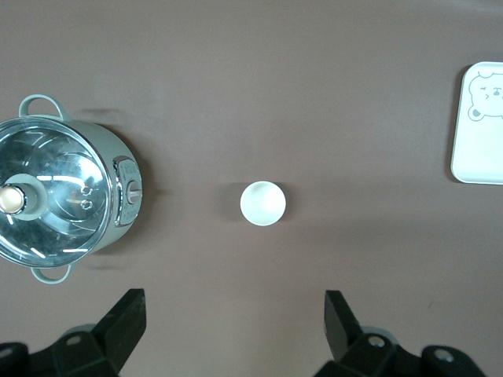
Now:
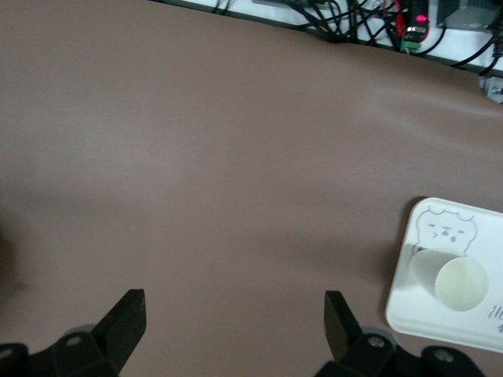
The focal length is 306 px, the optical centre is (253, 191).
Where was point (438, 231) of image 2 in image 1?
[490, 92]
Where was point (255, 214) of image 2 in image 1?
[330, 106]
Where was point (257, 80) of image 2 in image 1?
out of view
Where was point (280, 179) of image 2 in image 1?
[345, 74]
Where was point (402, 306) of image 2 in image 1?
[465, 163]
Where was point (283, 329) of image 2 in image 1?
[366, 197]
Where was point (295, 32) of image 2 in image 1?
out of view
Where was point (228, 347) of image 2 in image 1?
[324, 218]
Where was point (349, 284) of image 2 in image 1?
[416, 152]
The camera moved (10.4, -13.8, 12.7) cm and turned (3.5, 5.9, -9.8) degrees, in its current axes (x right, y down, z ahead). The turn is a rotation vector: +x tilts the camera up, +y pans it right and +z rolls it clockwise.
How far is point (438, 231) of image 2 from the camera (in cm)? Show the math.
Match in image 1: (490, 92)
Lens distortion: small
Corrected for the turn = (490, 92) rotated by (-3.5, -5.9, 9.8) degrees = (451, 154)
Disparity in y = 154 - 231 = -77 px
Pixels from centre = 154 - 191 = -37 px
Depth = (focal length * move down - pixels from centre * move ahead) / disparity = (306 * (-13.8) - (-37) * 12.7) / (-77) = (-4222.8 - (-469.9)) / (-77) = -3752.9 / (-77) = 48.7 cm
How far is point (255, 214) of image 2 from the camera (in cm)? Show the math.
Match in image 1: (330, 106)
Lens distortion: small
Corrected for the turn = (330, 106) rotated by (-3.5, -5.9, 9.8) degrees = (308, 139)
Disparity in y = 139 - 214 = -75 px
Pixels from centre = 139 - 191 = -52 px
Depth = (focal length * move down - pixels from centre * move ahead) / disparity = (306 * (-13.8) - (-52) * 12.7) / (-75) = (-4222.8 - (-660.4)) / (-75) = -3562.4 / (-75) = 47.5 cm
